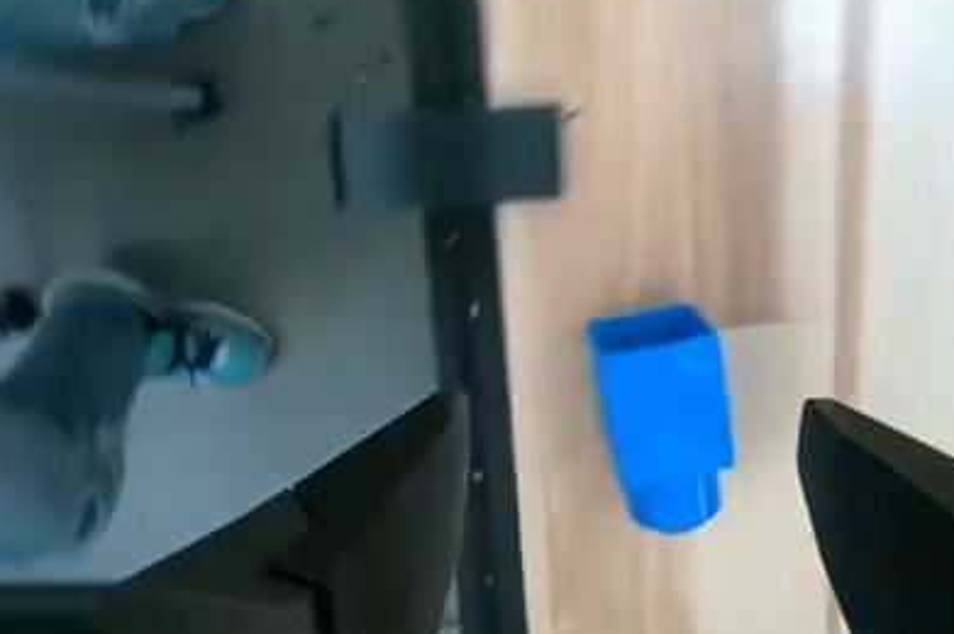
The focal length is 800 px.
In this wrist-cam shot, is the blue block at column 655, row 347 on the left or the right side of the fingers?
right

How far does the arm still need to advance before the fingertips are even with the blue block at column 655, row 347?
8.6cm

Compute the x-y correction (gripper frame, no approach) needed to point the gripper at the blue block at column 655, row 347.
1.3cm right; 2.7cm down

